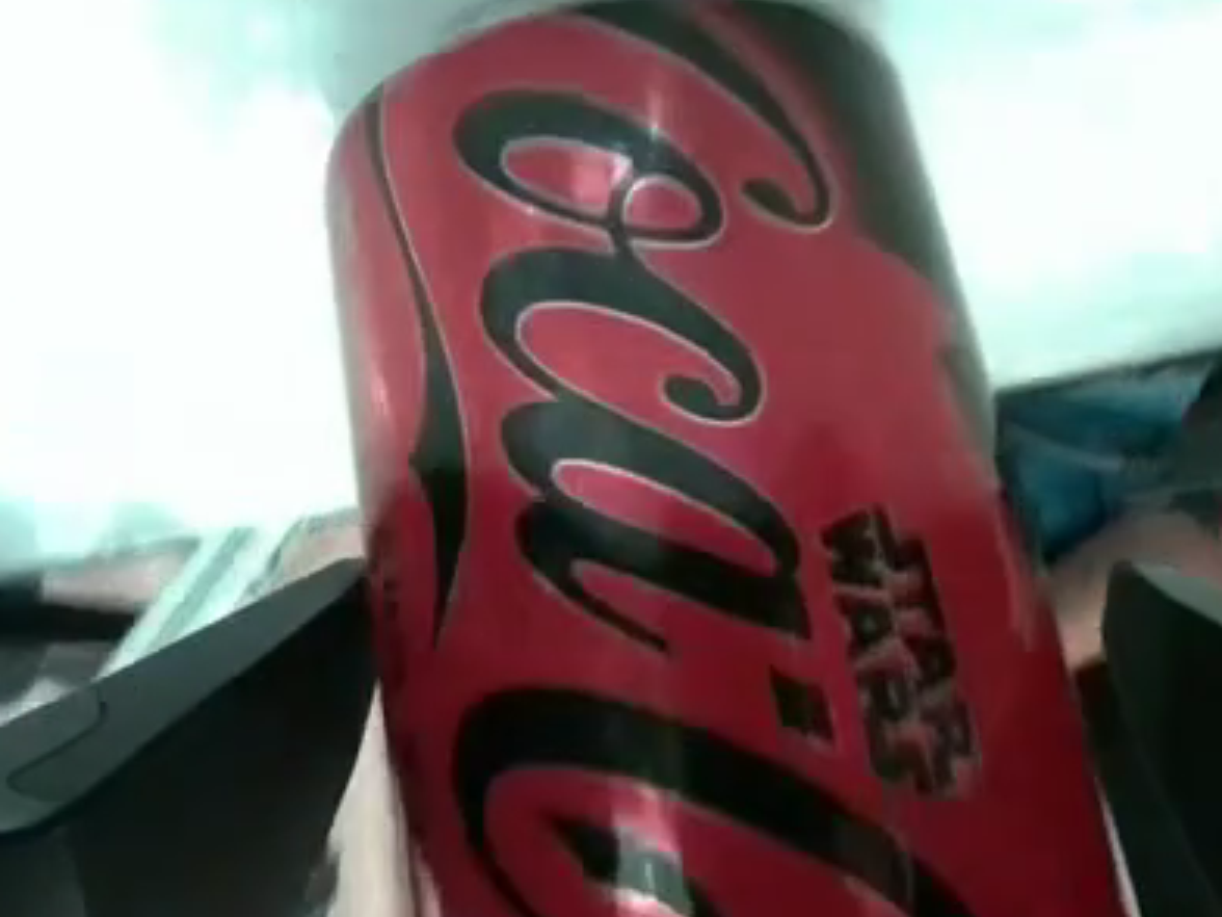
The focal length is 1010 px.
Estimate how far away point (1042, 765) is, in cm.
8.0
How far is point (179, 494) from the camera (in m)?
0.268
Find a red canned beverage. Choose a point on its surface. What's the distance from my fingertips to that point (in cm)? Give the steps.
Where the fingertips would meet: pixel (736, 603), depth: about 11.0 cm
Red canned beverage: pixel (734, 709), depth: about 7.3 cm
Ahead = object depth - fingertip depth = 7.3 - 11.0 = -3.7 cm
Right of the fingertips: about -0.3 cm
Down from the fingertips: about 0.1 cm
Straight-line distance = sqrt(ahead^2 + right^2 + down^2) = sqrt((-3.7)^2 + (-0.3)^2 + 0.1^2) = 3.7 cm
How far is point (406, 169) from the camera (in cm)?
9.2
